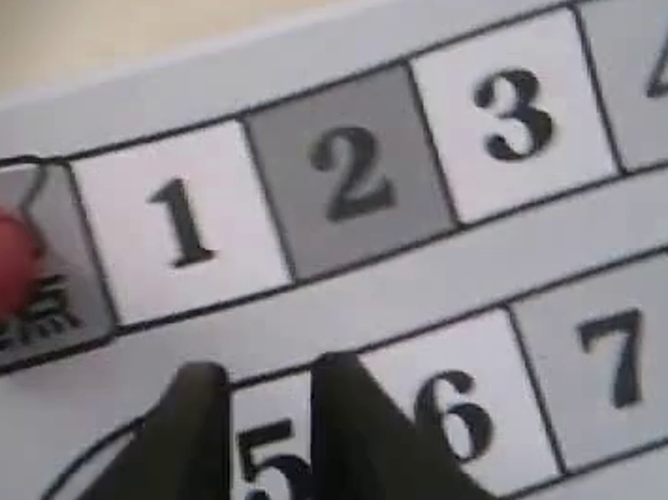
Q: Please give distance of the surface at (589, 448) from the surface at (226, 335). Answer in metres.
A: approx 0.098 metres
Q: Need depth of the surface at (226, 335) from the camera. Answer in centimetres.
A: About 23.9 centimetres.
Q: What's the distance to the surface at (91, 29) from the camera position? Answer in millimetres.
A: Somewhere near 235 millimetres.
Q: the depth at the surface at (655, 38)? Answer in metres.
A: It's 0.255 metres away.
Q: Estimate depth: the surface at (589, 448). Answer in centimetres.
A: Somewhere near 25.1 centimetres.
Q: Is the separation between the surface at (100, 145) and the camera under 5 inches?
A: no
